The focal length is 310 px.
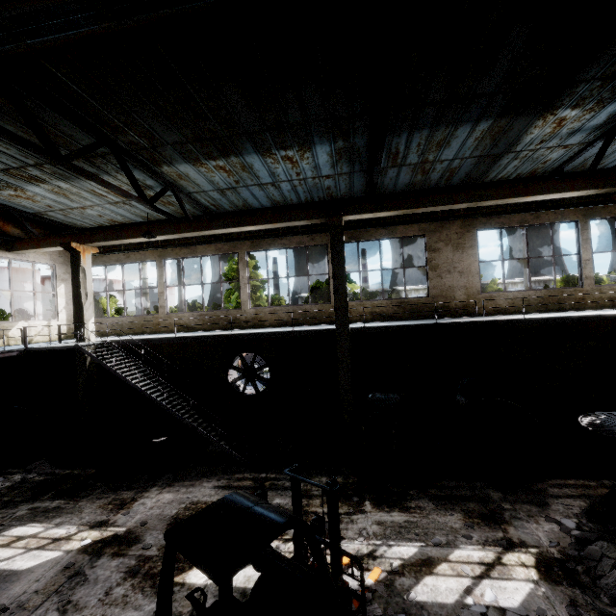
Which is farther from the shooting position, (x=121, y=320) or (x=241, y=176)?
(x=121, y=320)

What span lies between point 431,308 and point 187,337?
985cm

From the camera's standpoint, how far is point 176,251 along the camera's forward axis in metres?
14.5

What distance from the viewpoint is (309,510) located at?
7289 mm

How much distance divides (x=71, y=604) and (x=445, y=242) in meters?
14.5

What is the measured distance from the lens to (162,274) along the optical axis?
1462 cm

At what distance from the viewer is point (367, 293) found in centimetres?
2795

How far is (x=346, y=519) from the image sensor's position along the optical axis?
22.7 feet

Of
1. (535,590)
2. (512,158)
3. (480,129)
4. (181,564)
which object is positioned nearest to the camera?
(535,590)

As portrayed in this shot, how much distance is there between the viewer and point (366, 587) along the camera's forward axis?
511 centimetres

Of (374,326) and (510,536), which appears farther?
(374,326)

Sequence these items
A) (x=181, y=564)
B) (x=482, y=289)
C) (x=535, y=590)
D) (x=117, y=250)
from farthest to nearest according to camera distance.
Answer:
(x=482, y=289)
(x=117, y=250)
(x=181, y=564)
(x=535, y=590)

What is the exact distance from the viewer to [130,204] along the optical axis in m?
12.7

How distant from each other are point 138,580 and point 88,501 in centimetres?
380

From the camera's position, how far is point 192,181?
36.0 feet

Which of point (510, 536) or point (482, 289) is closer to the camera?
point (510, 536)

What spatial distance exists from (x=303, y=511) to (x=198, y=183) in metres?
10.8

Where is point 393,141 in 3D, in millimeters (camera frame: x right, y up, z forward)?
(2543, 4957, 9195)

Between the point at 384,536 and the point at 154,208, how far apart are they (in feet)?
35.4

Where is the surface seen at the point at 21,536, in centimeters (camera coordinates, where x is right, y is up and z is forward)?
(-651, -520, 700)

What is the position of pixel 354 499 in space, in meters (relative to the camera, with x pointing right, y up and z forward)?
(1.15, -4.71, 7.59)

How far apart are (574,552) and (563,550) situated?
150 mm

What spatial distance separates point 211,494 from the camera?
26.9 feet
